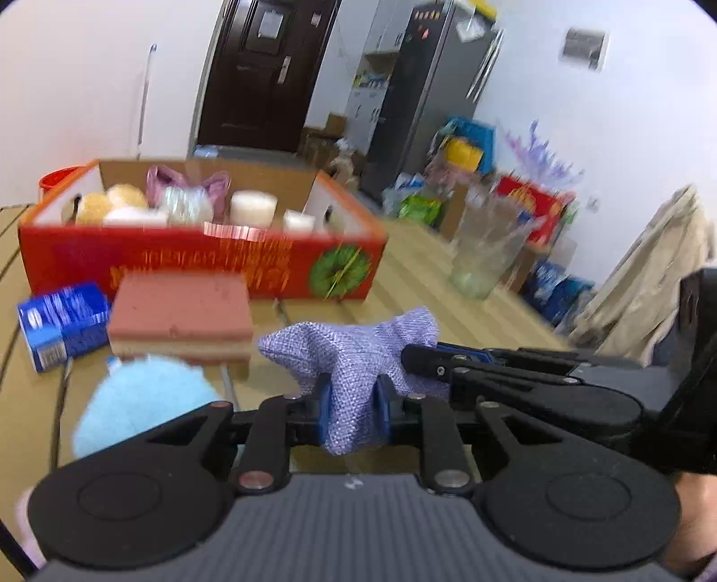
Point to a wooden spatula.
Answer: wooden spatula not found
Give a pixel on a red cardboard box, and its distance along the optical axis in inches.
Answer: [202, 260], 9 inches
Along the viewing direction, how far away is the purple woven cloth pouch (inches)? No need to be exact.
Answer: 6 inches
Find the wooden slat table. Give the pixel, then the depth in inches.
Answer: [412, 273], 17 inches
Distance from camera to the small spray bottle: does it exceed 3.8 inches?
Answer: not in frame
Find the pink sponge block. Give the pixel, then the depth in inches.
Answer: [179, 314], 8 inches
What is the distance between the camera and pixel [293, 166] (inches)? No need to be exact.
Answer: 124 inches
